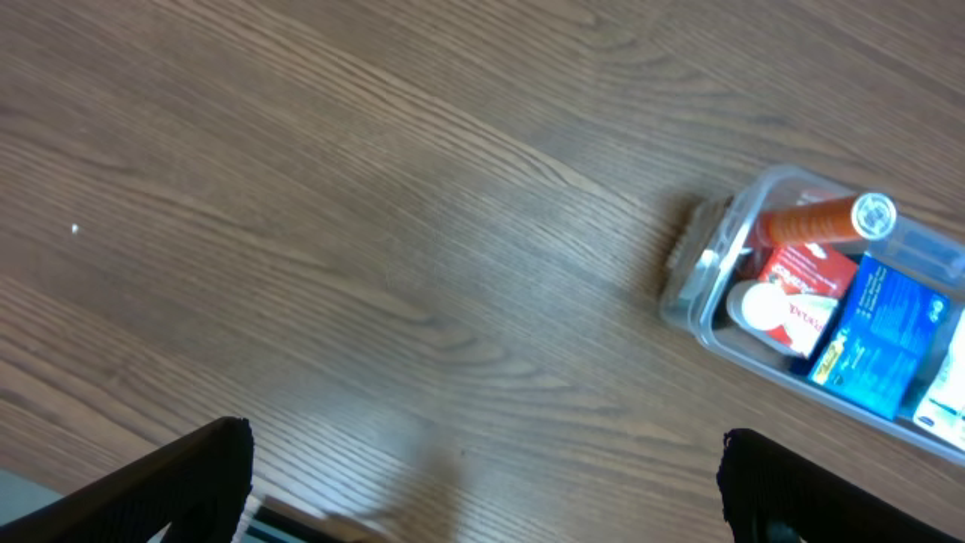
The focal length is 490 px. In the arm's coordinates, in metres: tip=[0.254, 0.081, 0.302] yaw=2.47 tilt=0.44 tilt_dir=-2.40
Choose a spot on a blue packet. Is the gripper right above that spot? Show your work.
Blue packet: at (896, 311)
Going straight down, the gripper lands at: (456, 304)
Gap right in the image ~ 0.353 m
Gap up in the image ~ -0.003 m
Image right, in the arm's axes = (cos(yaw), sin(yaw)) = (cos(2.47), sin(2.47)) = (-0.783, 0.622)
Image up, in the arm's axes = (-sin(yaw), cos(yaw)) = (-0.622, -0.783)
Move = gap right * image right + gap up * image up = 0.353 * (-0.783, 0.622) + (-0.003) * (-0.622, -0.783) = (-0.275, 0.222) m
New position = tip + move = (0.254, 0.081) + (-0.275, 0.222) = (-0.021, 0.303) m
Length of the move = sqrt((-0.275)**2 + 0.222**2) = 0.353 m
Lined up (within 0.02 m)? 0.353 >= 0.02, so no
